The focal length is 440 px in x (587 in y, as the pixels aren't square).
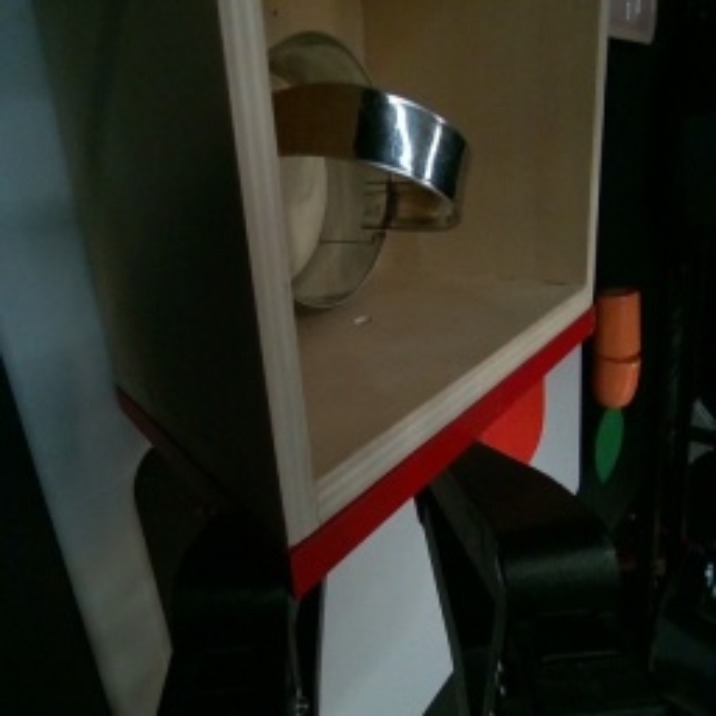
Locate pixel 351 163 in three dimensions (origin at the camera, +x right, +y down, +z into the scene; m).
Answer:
(-0.002, -0.038, 0.115)

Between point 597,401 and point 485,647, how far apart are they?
1.134ft

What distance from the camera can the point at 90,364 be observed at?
124 mm

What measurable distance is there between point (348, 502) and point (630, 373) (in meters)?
0.380

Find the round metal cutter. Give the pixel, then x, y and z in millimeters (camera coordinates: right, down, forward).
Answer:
(373, 127), at (4, -43, 109)

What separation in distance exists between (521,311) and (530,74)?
50 millimetres

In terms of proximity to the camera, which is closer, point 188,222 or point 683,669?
point 188,222

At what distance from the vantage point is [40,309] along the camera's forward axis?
11.5 centimetres

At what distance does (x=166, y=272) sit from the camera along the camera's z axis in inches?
3.22

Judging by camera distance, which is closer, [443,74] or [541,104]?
[541,104]

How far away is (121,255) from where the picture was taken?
9.9 centimetres

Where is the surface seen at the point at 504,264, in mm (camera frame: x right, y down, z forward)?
(45, -22, 135)

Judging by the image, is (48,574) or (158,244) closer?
(158,244)

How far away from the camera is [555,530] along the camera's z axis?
75 mm

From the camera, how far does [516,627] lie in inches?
2.81

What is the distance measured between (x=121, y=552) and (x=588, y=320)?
0.150 m

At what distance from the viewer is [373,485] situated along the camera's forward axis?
0.081 m

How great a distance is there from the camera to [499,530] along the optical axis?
77 mm
